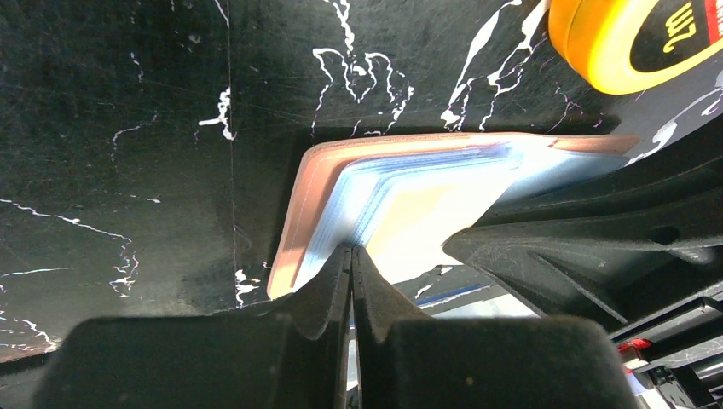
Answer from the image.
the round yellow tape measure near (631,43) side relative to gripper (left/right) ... Right.
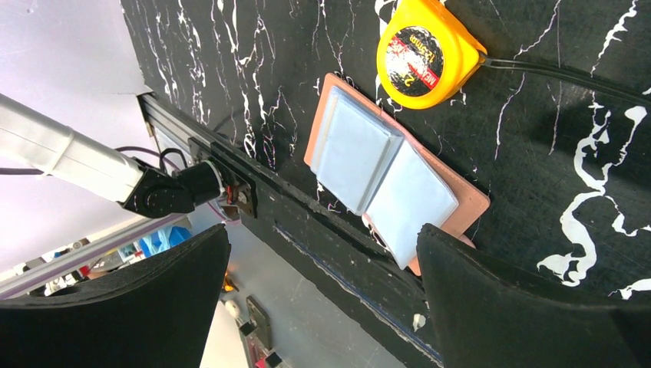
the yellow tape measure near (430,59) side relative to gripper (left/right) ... Right.
